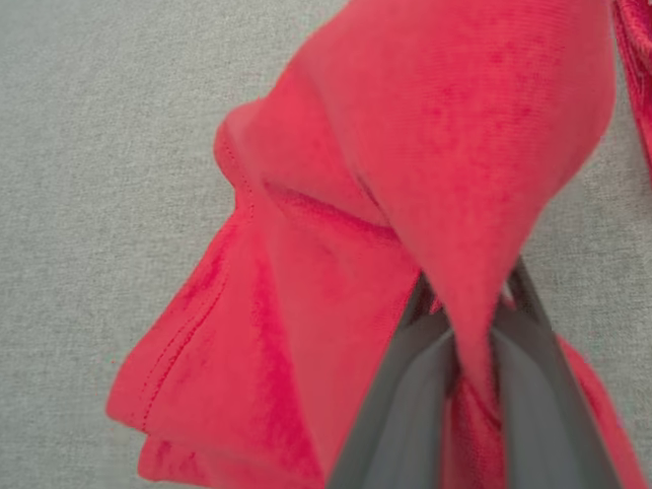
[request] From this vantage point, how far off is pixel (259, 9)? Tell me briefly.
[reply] Maybe 311 millimetres.
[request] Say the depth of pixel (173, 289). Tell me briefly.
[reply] Estimated at 261 millimetres.
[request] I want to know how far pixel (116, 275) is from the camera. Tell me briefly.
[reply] Close to 279 millimetres.
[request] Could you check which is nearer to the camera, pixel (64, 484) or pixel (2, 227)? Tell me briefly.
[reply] Pixel (64, 484), it seems.
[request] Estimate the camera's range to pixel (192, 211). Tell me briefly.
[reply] 272 millimetres.
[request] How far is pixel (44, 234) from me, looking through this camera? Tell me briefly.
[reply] Around 312 millimetres.
